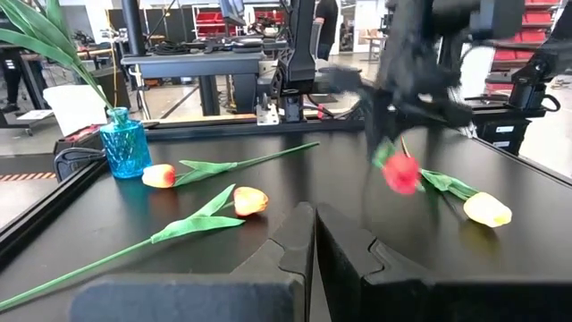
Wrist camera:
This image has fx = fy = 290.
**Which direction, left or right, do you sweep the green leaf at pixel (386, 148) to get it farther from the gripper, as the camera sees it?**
right

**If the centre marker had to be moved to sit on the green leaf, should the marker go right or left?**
right

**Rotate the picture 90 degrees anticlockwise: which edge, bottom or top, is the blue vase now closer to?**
bottom

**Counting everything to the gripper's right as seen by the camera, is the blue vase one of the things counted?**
no

